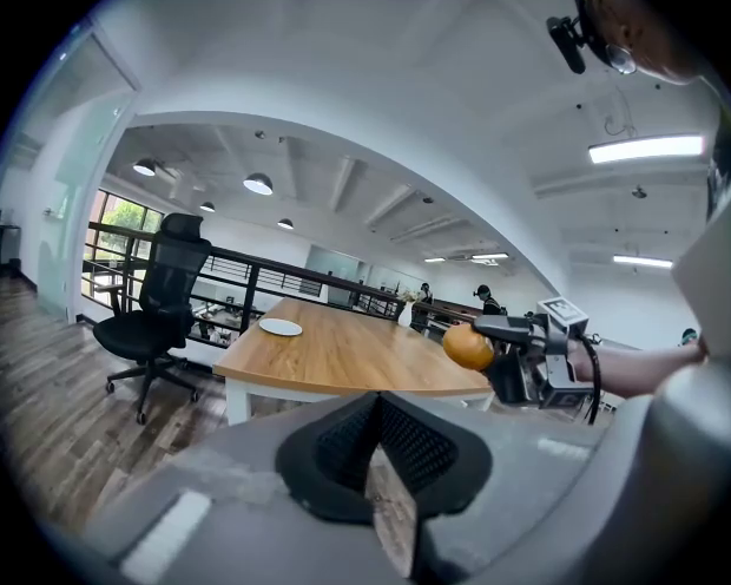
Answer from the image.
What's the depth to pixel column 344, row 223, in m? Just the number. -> 6.053
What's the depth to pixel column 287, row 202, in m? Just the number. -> 5.561
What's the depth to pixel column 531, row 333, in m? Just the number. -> 0.175
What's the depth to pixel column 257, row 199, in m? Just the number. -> 5.357
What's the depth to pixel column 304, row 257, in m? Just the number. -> 6.175
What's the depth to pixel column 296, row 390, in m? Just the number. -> 0.339
